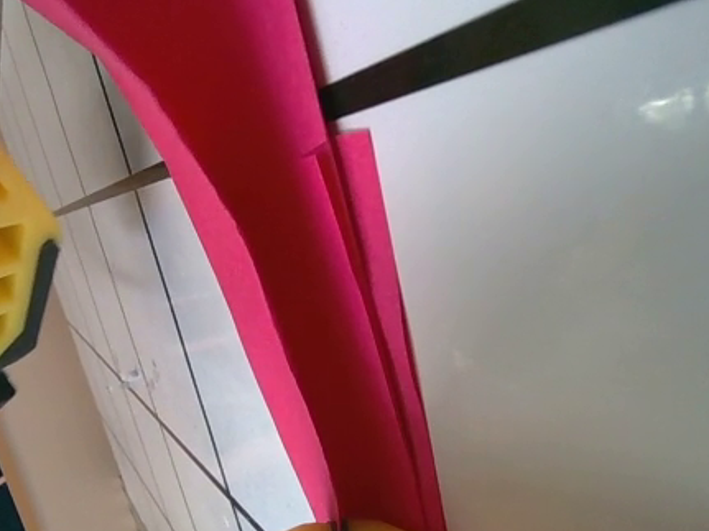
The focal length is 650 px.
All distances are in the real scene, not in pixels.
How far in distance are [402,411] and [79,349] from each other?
0.61 meters

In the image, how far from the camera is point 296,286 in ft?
0.27

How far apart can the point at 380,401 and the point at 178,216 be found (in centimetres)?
8.6

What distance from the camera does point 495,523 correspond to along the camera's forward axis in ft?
0.24

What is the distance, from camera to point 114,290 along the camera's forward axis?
277 millimetres

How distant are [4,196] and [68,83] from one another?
116 millimetres

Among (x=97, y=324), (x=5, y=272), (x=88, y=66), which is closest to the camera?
(x=5, y=272)

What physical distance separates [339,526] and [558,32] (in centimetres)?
6.4

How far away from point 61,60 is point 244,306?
0.16 metres

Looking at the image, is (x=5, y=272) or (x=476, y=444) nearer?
(x=476, y=444)

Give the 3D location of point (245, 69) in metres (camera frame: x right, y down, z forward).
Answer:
(-0.013, -0.022, 0.076)

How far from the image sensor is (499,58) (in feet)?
0.18

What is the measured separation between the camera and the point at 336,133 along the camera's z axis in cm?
7.7

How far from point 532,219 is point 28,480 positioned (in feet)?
2.44

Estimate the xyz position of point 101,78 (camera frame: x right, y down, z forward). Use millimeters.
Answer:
(-68, -50, 176)

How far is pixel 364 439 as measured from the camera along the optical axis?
0.283 ft

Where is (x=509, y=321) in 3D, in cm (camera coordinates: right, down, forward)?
(1.4, 0.5, 6.1)

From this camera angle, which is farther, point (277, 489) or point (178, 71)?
point (277, 489)

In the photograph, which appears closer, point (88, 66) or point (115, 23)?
point (115, 23)

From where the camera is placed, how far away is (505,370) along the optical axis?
0.06 m

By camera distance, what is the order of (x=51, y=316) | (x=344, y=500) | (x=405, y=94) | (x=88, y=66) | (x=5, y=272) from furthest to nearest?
1. (x=51, y=316)
2. (x=88, y=66)
3. (x=5, y=272)
4. (x=344, y=500)
5. (x=405, y=94)

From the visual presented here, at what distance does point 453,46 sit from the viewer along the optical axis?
0.190 feet

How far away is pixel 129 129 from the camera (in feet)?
0.55
